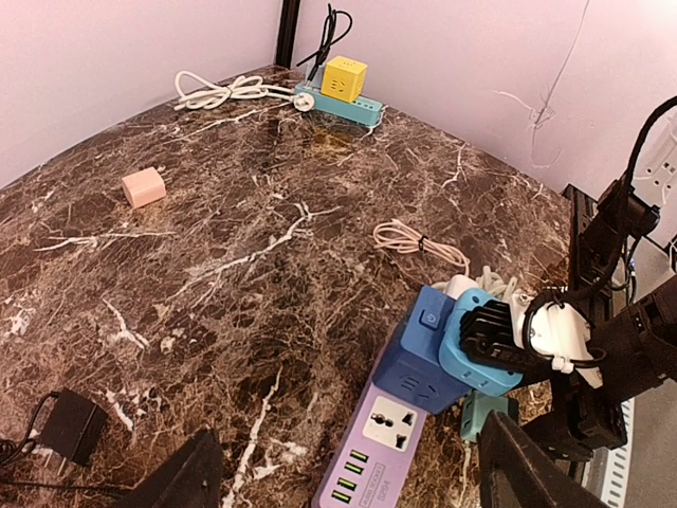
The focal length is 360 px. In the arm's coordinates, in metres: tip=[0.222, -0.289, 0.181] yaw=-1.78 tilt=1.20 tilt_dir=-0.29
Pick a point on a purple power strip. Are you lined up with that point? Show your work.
Purple power strip: at (374, 487)
Spot straight below the gripper: (289, 501)
Gap right in the image: about 0.053 m
Gap up in the image: about 0.007 m
Image right, in the arm's axes = (cos(yaw), sin(yaw)) = (cos(-1.78), sin(-1.78)) = (-0.208, -0.978)
Image up, in the arm's axes = (-sin(yaw), cos(yaw)) = (0.978, -0.208)
Move = gap right * image right + gap up * image up = 0.053 * (-0.208, -0.978) + 0.007 * (0.978, -0.208) = (-0.004, -0.053) m
Target = tip + move = (0.222, -0.289) + (-0.004, -0.053) = (0.218, -0.342) m
Distance to move = sqrt((-0.004)^2 + (-0.053)^2) = 0.053 m
Lined up (within 0.02 m)? 0.053 >= 0.02, so no
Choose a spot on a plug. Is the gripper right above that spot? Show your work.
Plug: at (71, 431)
Spot straight below the gripper: (289, 501)
Gap right in the image: about -0.159 m
Gap up in the image: about 0.018 m
Image right, in the arm's axes = (cos(yaw), sin(yaw)) = (cos(-1.78), sin(-1.78)) = (-0.208, -0.978)
Image up, in the arm's axes = (-sin(yaw), cos(yaw)) = (0.978, -0.208)
Move = gap right * image right + gap up * image up = -0.159 * (-0.208, -0.978) + 0.018 * (0.978, -0.208) = (0.051, 0.152) m
Target = tip + move = (0.222, -0.289) + (0.051, 0.152) = (0.273, -0.137) m
Distance to move = sqrt(0.051^2 + 0.152^2) = 0.160 m
Lined up (within 0.02 m)? 0.160 >= 0.02, so no
